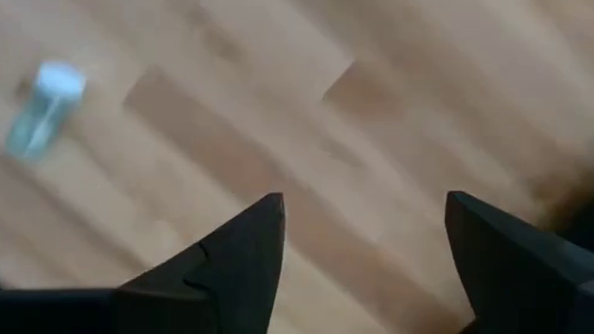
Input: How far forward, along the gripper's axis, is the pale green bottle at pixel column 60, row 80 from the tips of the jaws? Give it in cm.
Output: Approx. 16.6cm.
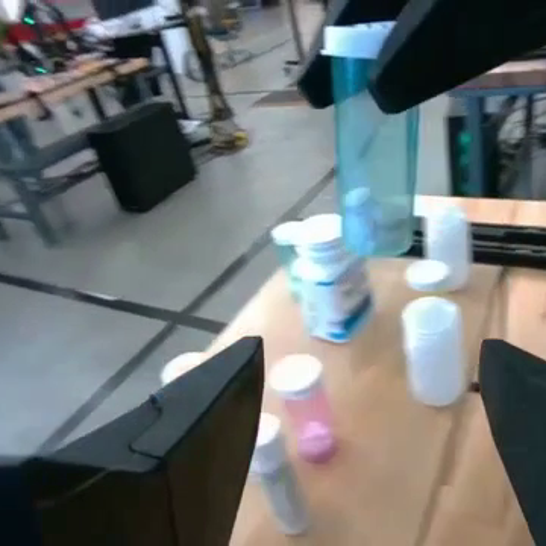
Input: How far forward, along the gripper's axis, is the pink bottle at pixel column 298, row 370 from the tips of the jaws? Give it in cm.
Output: Approx. 12.7cm.
